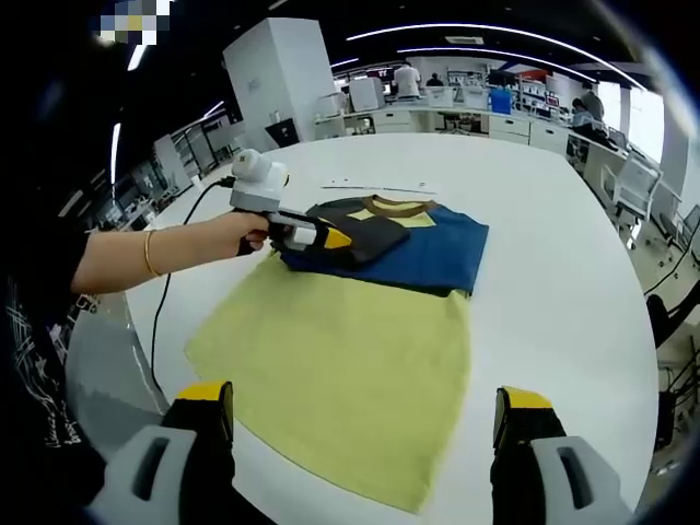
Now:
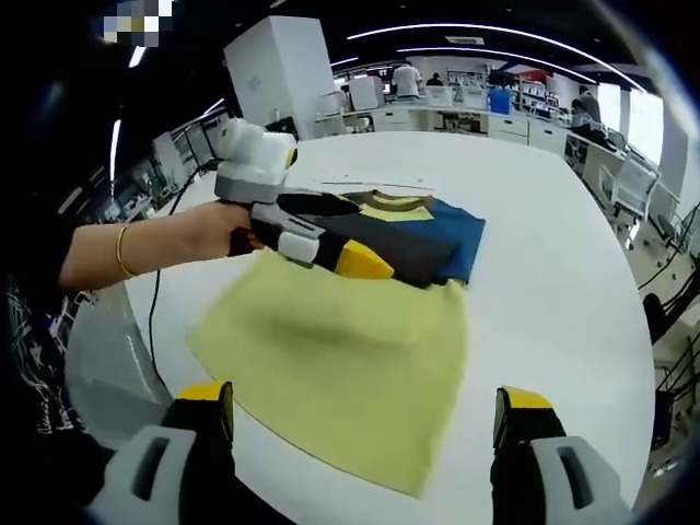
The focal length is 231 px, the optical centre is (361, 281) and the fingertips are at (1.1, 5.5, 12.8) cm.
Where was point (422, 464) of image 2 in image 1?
[421, 484]
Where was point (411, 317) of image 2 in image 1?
[413, 329]
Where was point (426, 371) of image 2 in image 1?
[427, 385]
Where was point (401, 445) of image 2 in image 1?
[400, 463]
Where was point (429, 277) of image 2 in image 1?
[431, 287]
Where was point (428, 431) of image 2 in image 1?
[428, 450]
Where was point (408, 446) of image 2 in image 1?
[407, 464]
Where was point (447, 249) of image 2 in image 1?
[450, 258]
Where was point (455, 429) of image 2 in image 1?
[456, 446]
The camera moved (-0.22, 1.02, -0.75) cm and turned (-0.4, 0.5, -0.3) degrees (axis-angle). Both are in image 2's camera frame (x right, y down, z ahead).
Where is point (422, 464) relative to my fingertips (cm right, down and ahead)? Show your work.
In image 1: (421, 484)
Lens distortion: too large to triangulate
Depth ≈ 14.1 cm
Right of the camera ≈ 5.1 cm
Down from the camera ≈ 15.1 cm
From the fingertips = (right, down, depth) - fingertips = (5.1, 15.1, 14.1) - (1.1, 5.5, 12.8) = (4.0, 9.6, 1.3) cm
Between the fingers? no
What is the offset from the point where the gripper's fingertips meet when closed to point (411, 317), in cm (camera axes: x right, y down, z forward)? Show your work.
In image 1: (413, 329)
Lens distortion: too large to triangulate
Depth ≈ 24.4 cm
Right of the camera ≈ 5.5 cm
Down from the camera ≈ 4.0 cm
From the fingertips = (right, down, depth) - fingertips = (5.5, 4.0, 24.4) - (1.1, 5.5, 12.8) = (4.4, -1.5, 11.6) cm
Between the fingers? no
